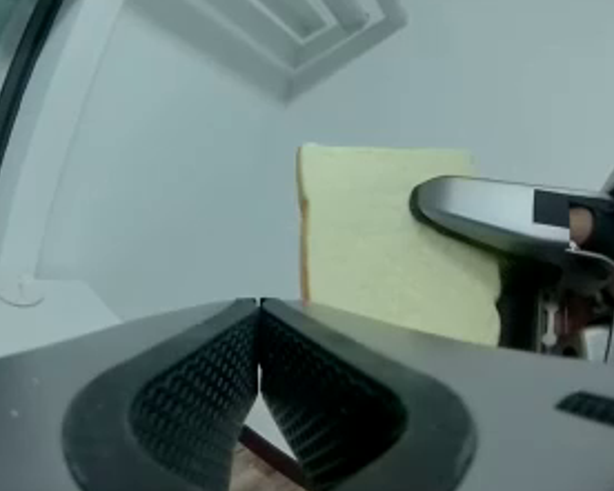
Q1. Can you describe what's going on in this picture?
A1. A slice of bread is being held up by a gripper reaching in from the right, in a room with pale walls and a recessed ceiling. The dark, ridged jaws of another gripper are in the foreground at the bottom of the view.

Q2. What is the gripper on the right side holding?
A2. A slice of bread.

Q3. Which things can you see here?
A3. I can see a slice of bread, a gripper on the right, dark ridged gripper jaws at the bottom, pale walls and part of the ceiling.

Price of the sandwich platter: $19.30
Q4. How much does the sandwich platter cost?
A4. The sandwich platter costs $19.30.

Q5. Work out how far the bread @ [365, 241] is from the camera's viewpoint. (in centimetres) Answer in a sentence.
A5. The depth is 16.6 cm.

